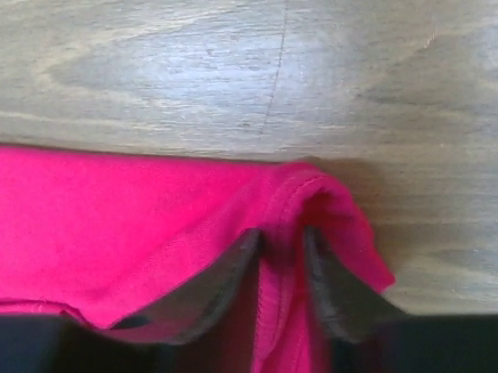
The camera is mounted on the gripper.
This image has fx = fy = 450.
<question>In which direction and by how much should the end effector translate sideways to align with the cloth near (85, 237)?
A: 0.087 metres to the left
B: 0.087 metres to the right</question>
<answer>A</answer>
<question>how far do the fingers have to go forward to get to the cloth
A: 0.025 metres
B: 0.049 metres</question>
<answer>A</answer>
